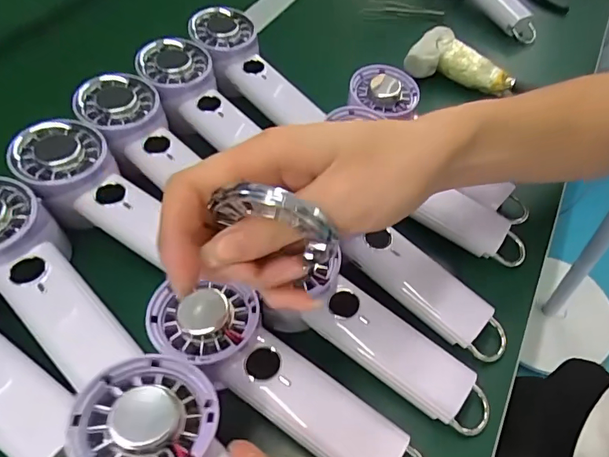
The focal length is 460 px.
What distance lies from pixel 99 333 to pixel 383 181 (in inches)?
9.27

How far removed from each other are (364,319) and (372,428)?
0.223ft

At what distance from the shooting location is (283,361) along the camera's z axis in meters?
0.287

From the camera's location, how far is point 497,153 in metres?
0.258

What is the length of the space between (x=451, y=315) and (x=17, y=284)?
0.289m

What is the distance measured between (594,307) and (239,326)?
3.701 feet

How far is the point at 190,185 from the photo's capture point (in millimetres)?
199

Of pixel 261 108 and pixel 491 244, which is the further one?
pixel 261 108

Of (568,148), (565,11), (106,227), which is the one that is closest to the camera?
(568,148)

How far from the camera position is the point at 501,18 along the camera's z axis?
22.82 inches

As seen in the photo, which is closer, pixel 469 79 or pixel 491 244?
pixel 491 244

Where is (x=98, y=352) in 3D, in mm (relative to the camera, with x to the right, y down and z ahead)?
(-132, 84, 332)

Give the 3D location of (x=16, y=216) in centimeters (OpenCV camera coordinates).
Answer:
(-18.8, -0.7, 35.3)

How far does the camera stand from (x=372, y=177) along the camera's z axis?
20.1 cm

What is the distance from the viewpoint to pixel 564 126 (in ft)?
0.953

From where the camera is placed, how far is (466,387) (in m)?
0.278

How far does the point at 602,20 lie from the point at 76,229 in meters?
0.739

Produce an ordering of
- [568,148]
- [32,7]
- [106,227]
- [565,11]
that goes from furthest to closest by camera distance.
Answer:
[32,7] > [565,11] > [106,227] > [568,148]

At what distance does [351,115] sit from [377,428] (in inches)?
9.90

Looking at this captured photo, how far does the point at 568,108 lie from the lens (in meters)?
0.292

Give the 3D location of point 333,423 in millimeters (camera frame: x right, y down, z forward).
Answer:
(18, 116, 266)

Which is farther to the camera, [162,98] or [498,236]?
[162,98]

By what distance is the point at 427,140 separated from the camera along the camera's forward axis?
8.51 inches
